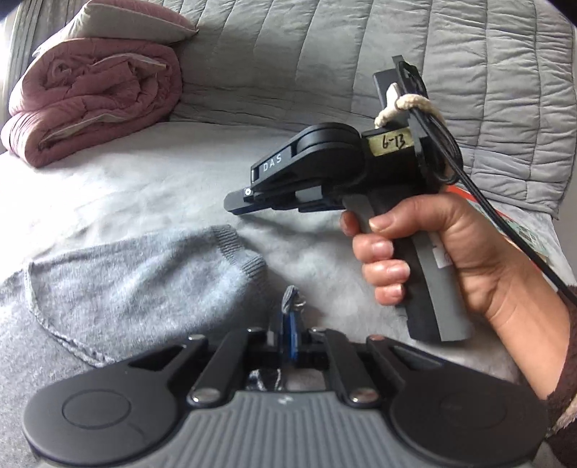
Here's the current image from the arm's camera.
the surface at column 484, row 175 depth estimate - 0.398 metres
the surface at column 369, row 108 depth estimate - 0.491 metres
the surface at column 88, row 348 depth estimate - 0.110 metres
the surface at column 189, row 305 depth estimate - 0.154 metres
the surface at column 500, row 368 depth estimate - 0.134 metres
